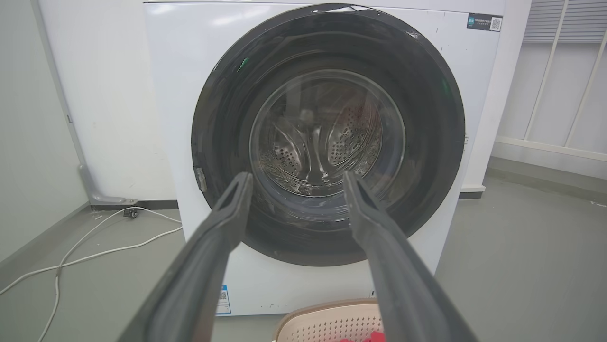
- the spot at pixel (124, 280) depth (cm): 76
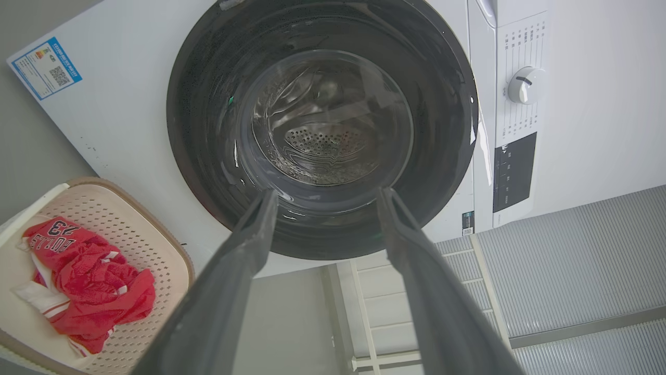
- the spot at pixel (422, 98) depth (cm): 39
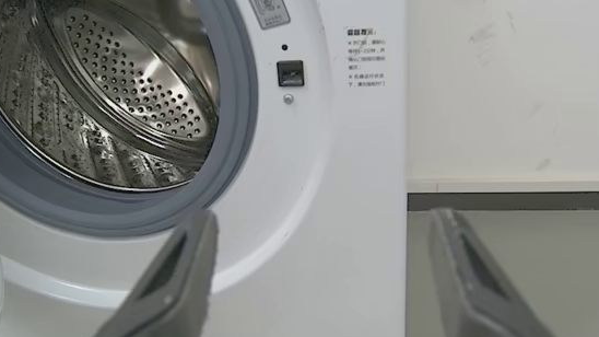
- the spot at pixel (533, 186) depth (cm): 109
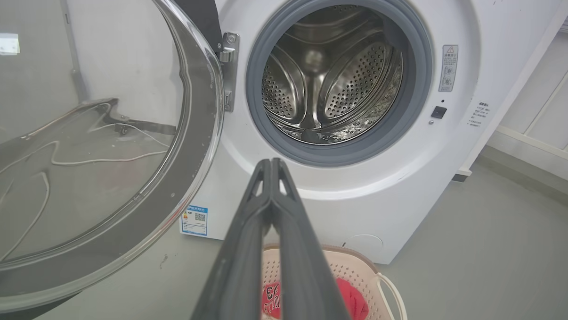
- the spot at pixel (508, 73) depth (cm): 39
